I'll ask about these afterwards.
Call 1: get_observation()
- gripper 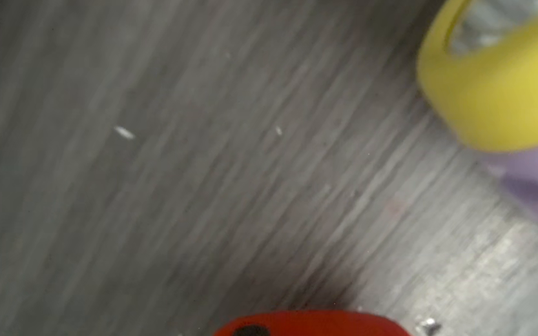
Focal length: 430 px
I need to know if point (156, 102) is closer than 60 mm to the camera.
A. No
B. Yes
A
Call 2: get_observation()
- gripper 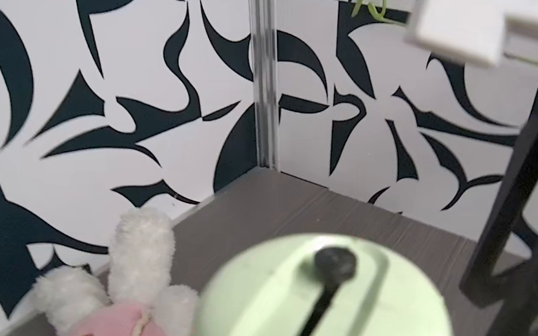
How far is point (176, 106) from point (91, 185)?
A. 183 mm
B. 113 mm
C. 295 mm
A
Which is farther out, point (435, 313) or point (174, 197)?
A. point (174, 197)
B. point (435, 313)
A
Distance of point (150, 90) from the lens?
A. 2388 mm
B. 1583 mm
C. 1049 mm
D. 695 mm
D
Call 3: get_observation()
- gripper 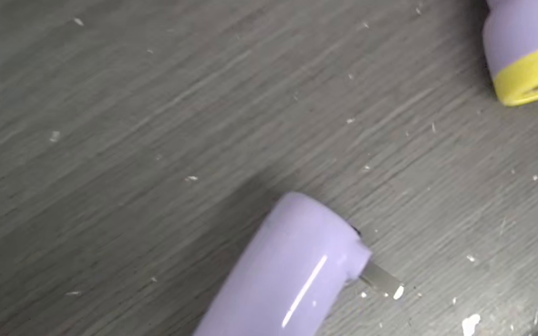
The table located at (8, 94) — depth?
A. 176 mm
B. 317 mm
A
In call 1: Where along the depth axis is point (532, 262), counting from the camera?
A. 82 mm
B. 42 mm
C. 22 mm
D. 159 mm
A
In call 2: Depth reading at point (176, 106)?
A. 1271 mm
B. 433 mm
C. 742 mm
C
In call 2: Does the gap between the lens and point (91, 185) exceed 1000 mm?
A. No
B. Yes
A
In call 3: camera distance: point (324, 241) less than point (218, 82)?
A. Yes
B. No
A
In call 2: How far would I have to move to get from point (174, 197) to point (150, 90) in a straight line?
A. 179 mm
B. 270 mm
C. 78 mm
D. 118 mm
A
